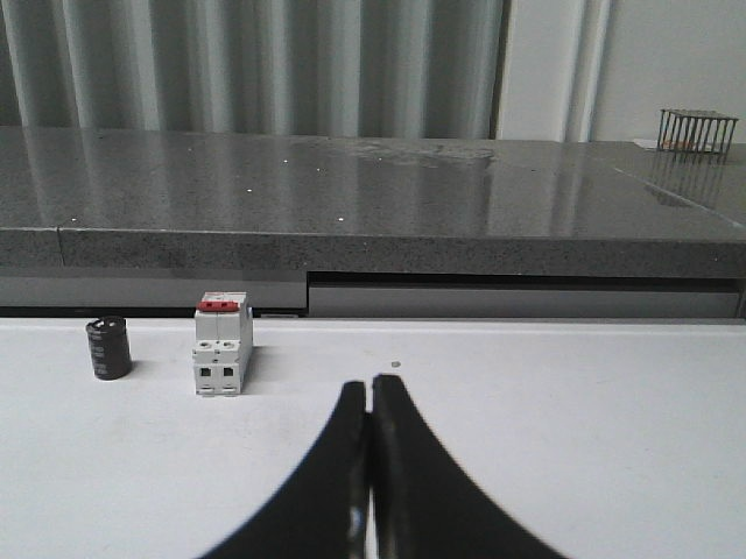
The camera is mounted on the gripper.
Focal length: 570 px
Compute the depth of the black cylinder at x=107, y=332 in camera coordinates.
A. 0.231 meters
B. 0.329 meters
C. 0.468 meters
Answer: C
